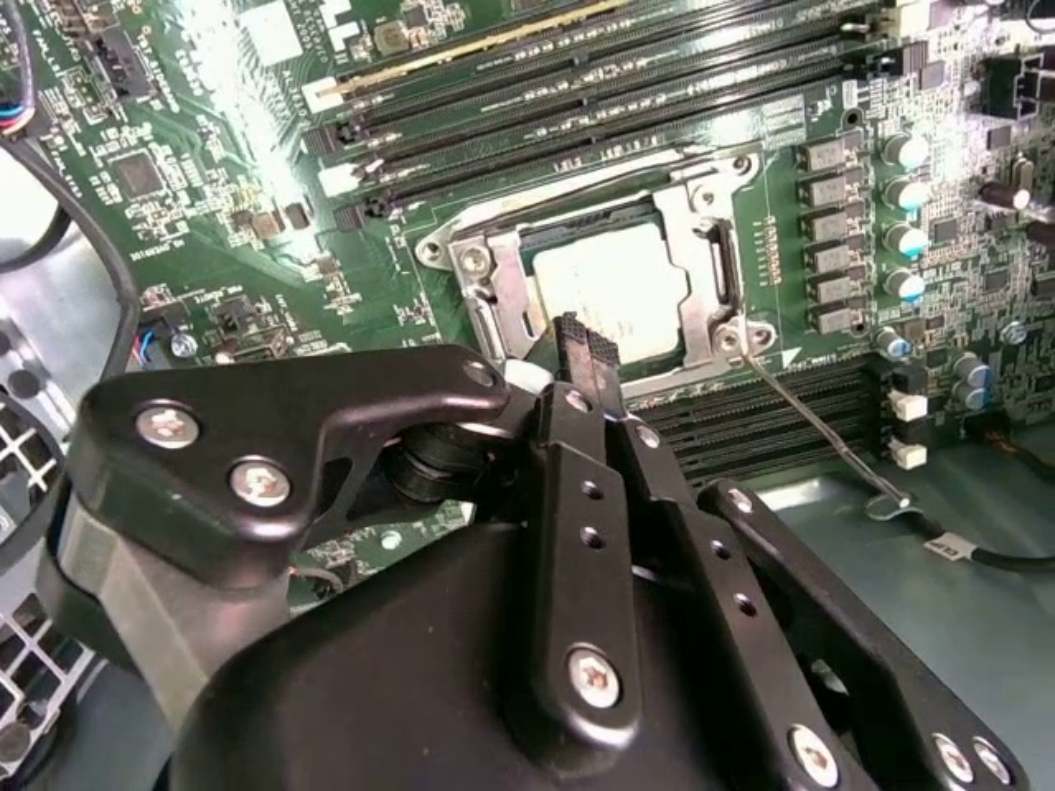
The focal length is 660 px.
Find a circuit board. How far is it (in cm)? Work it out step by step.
Position in the image: (294, 163)
Edges: (101, 222), (1034, 222)
Size in pixels = 1034 - 101 = 933 px
True size ≈ 28.0 cm
Depth = focal length × true size / size in pixels = 660 × 28.0 / 933 = 19.8 cm
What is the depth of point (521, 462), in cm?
11.2
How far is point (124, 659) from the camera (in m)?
0.078
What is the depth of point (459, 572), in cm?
8.0
